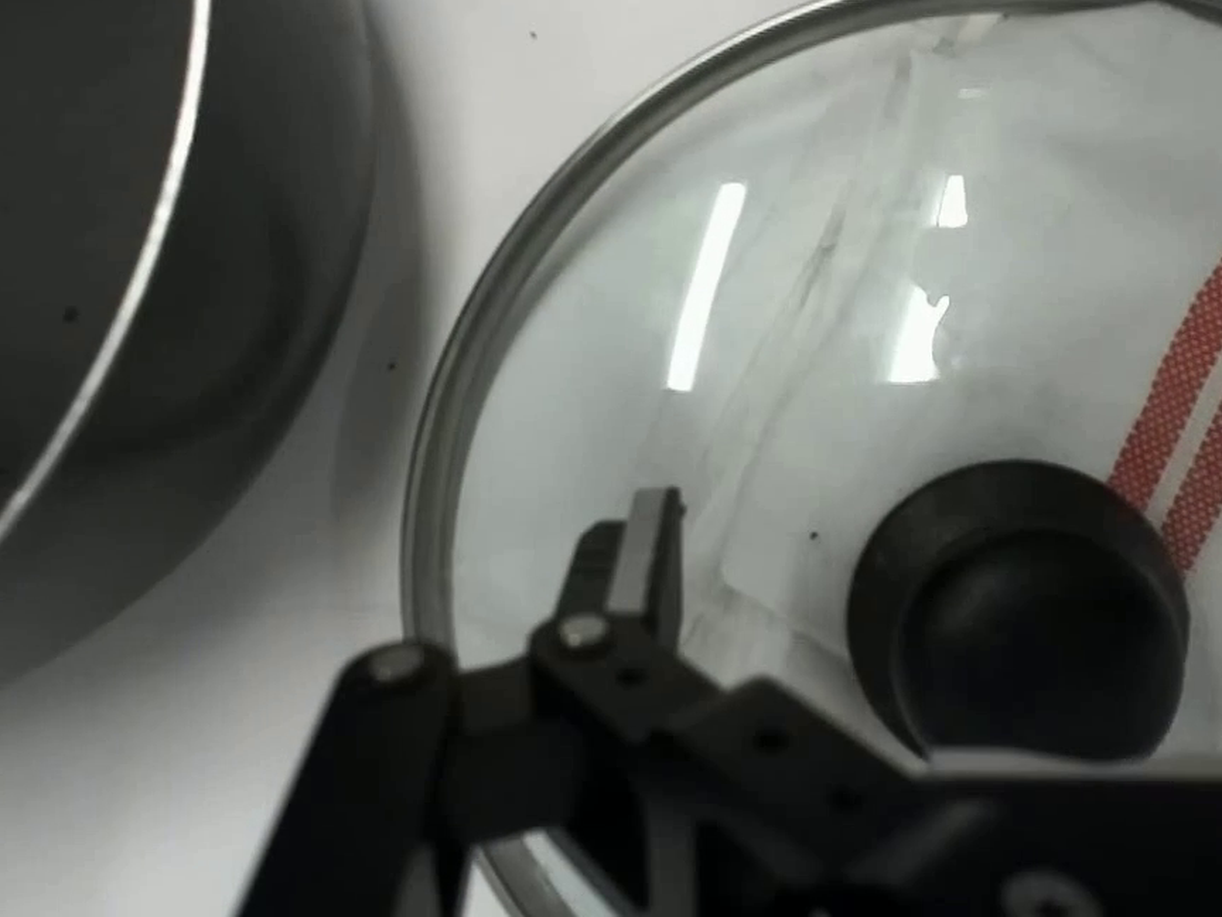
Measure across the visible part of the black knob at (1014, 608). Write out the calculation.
Real size ≈ 6.0 cm
Edges: (848, 600), (1189, 617)
Size in pixels = √((1189 − 848)² + (617 − 600)²) = 341 px
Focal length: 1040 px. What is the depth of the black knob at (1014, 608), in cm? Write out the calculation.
Distance = focal length × real size / size in pixels = 1040 × 6.0 / 341 = 18.3 cm
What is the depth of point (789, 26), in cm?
21.4
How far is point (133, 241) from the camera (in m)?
0.236
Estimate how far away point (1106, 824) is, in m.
0.090
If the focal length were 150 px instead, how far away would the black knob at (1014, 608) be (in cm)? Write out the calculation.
Distance = focal length × real size / size in pixels = 150 × 6.0 / 341 = 2.6 cm
